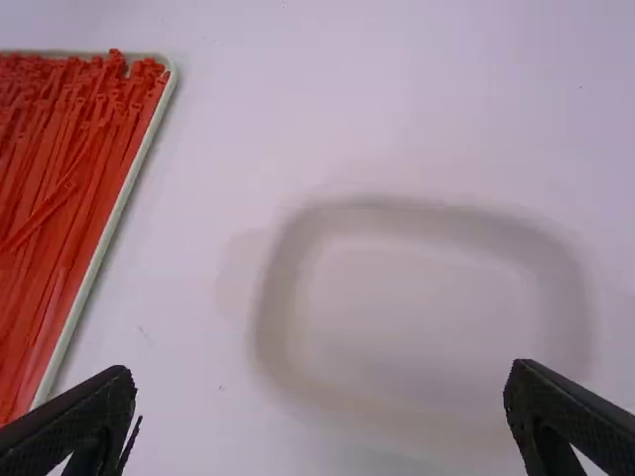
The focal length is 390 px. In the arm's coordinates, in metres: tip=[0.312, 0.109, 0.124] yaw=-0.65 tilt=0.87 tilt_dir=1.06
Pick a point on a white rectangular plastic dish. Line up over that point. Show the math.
White rectangular plastic dish: at (50, 376)
Spot straight below the gripper: (363, 399)
Offset right in the image ≈ -0.219 m
Offset up in the image ≈ 0.016 m
Image right, in the arm's axes = (cos(yaw), sin(yaw)) = (cos(-0.65), sin(-0.65)) = (0.796, -0.605)
Image up, in the arm's axes = (-sin(yaw), cos(yaw)) = (0.605, 0.796)
Move = offset right × image right + offset up × image up = -0.219 × (0.796, -0.605) + 0.016 × (0.605, 0.796) = (-0.165, 0.145) m
Target = tip + move = (0.312, 0.109) + (-0.165, 0.145) = (0.147, 0.254) m
Length of the move = √((-0.165)² + 0.145²) = 0.220 m
Lined up before the move (within 0.02 m)? 0.220 ≥ 0.02, so no
